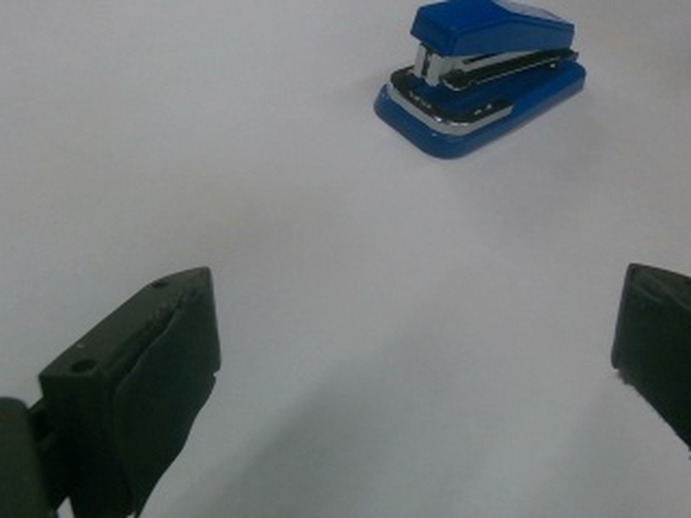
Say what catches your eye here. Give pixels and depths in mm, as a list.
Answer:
- stapler (480,76): 222 mm

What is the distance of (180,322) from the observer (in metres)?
0.079

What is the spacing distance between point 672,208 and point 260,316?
0.652 feet

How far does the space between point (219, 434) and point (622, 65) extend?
0.332 meters

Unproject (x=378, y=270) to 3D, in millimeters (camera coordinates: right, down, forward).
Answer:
(13, 4, 177)

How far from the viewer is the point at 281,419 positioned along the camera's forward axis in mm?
139

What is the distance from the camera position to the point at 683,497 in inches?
5.23

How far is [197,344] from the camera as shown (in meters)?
0.085

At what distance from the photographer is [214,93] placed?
0.784 ft

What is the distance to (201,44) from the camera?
26.8cm

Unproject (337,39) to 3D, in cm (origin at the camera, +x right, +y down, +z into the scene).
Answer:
(-0.4, -13.4, 28.7)

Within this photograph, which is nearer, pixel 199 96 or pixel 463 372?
pixel 463 372

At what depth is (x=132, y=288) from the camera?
163mm

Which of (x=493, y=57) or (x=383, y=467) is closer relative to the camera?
(x=383, y=467)

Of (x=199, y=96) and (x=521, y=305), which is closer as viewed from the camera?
(x=521, y=305)

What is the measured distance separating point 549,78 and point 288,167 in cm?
16.0

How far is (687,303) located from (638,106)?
253 millimetres

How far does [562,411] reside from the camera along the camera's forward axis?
147 mm
